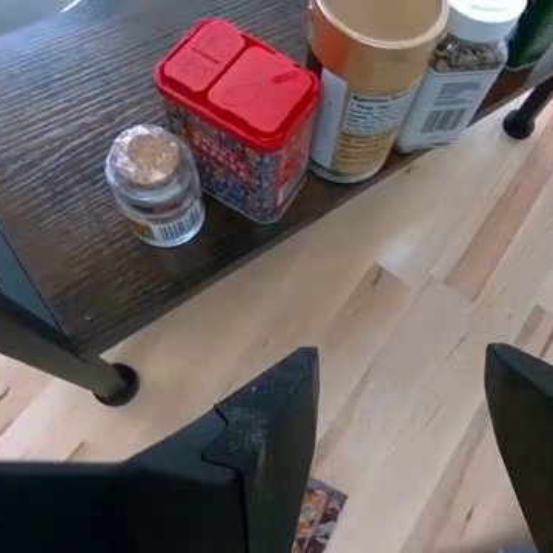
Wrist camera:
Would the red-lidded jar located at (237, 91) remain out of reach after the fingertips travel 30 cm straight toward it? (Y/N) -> N
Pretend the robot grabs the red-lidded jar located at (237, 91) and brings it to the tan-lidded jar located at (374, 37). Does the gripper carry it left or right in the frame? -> right
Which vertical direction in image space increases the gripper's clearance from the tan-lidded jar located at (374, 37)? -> down
